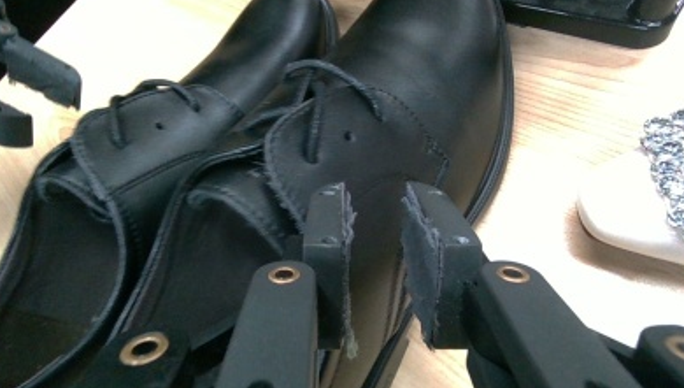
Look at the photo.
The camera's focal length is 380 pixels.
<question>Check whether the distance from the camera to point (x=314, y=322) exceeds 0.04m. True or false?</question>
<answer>true</answer>
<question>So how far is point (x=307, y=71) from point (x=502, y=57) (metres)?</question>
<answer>0.106</answer>
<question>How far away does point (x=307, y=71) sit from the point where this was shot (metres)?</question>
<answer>0.139</answer>
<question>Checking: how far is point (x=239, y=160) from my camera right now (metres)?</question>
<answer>0.121</answer>
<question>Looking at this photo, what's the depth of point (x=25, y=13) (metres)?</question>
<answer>0.468</answer>
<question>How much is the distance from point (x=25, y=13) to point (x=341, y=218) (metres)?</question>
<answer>0.593</answer>
